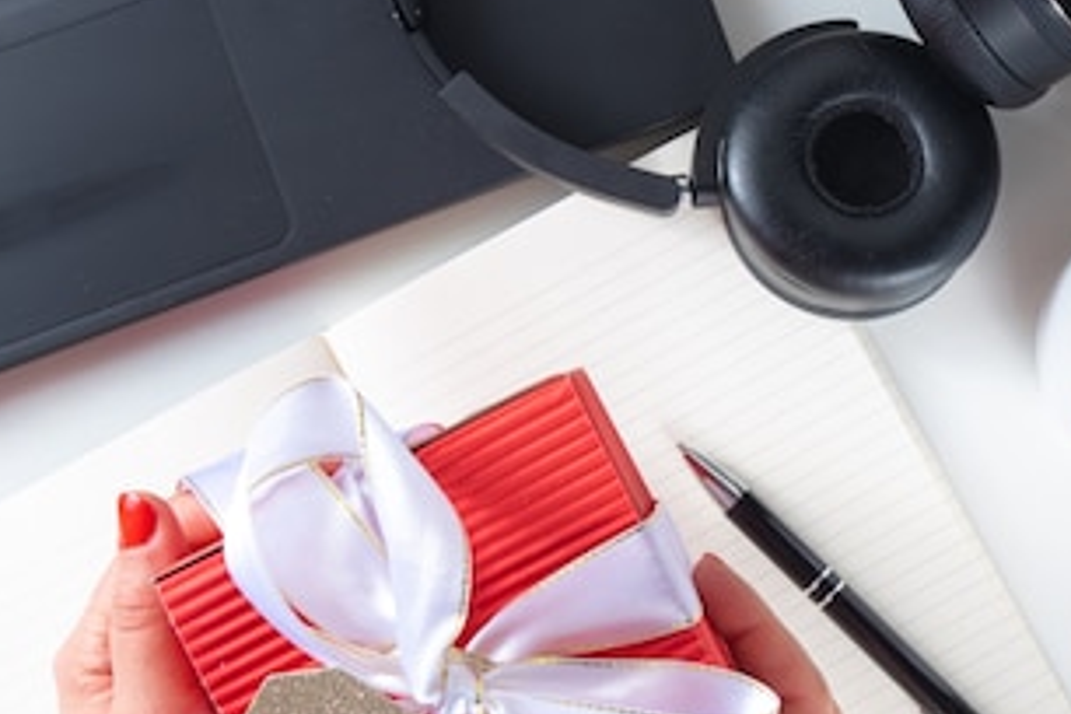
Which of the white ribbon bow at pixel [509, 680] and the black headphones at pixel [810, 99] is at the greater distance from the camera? The black headphones.
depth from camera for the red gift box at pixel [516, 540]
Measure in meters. Roughly 0.658 meters.
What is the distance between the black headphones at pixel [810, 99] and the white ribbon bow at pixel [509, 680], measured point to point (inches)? Roughly 7.8 inches.
